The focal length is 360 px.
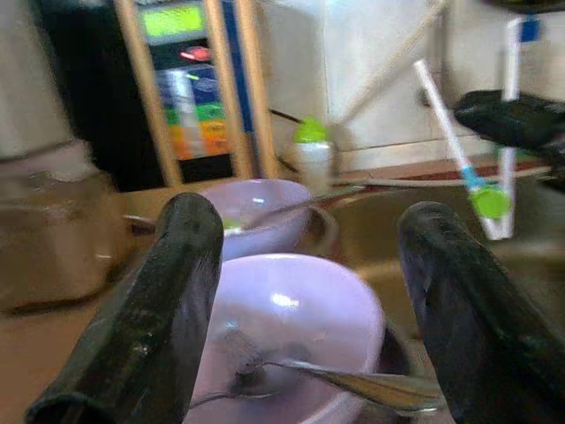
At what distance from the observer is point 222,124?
0.419 metres

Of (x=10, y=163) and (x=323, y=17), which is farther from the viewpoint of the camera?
(x=323, y=17)

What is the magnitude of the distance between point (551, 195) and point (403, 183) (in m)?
0.226

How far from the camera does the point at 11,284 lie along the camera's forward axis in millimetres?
328

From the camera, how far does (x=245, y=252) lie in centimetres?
31.3

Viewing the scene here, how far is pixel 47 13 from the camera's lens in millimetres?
372

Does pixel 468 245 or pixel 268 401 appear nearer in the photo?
pixel 468 245

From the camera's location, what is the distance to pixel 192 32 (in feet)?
1.250

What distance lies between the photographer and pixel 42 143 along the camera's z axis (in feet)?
1.037

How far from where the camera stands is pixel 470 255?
2.87 inches

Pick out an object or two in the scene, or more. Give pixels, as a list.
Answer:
- spoon (354,382)

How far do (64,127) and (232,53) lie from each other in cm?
19.1

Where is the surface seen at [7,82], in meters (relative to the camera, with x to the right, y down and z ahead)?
(-0.224, -0.106, 0.286)

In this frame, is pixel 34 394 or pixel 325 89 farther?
pixel 325 89

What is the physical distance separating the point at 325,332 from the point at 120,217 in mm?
274

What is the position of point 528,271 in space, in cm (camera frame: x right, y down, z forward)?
(37.9, 9.2, 54.5)

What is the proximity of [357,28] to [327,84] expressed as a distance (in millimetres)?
92

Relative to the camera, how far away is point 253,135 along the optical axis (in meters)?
0.428
